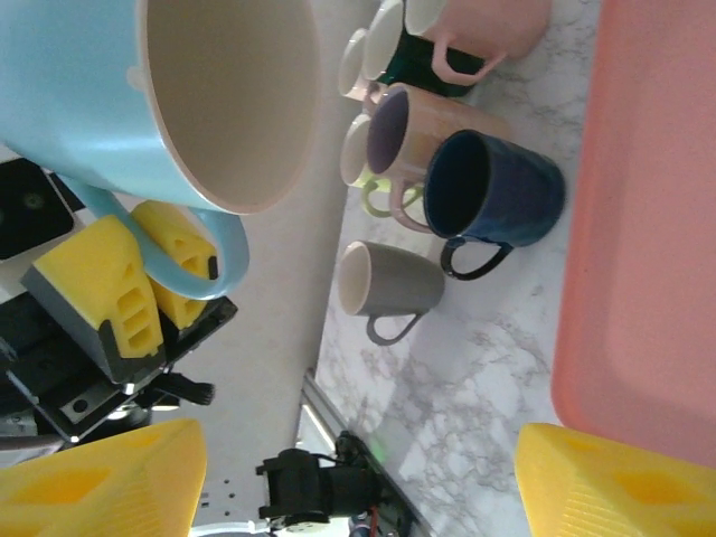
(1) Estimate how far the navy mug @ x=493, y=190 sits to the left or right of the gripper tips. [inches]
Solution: right by 3.8 in
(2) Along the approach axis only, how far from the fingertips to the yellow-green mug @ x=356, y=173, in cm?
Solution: approx. 44.7 cm
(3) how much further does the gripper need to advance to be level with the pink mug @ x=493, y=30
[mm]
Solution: approx. 366 mm
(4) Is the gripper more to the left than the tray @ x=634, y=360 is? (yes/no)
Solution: yes
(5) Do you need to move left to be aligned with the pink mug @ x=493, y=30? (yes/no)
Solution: no
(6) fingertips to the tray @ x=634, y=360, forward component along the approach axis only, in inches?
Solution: approx. 6.8 in
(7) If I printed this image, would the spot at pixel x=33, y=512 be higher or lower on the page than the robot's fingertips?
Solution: lower
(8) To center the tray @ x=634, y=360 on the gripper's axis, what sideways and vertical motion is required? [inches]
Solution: right by 7.2 in / down by 4.1 in
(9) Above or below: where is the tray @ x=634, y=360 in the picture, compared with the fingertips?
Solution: above
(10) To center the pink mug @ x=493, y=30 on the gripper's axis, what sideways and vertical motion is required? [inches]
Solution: right by 4.5 in / up by 4.1 in
